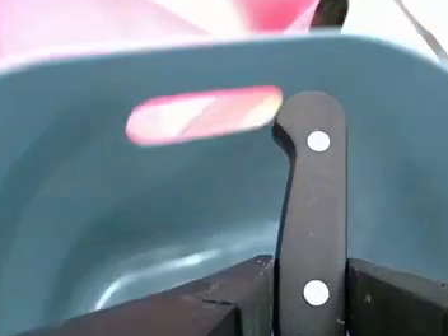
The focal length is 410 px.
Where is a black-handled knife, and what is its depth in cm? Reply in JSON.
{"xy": [311, 215], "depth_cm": 10.4}
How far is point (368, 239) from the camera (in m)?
0.21
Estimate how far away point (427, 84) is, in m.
0.15
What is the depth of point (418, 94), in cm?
15.3
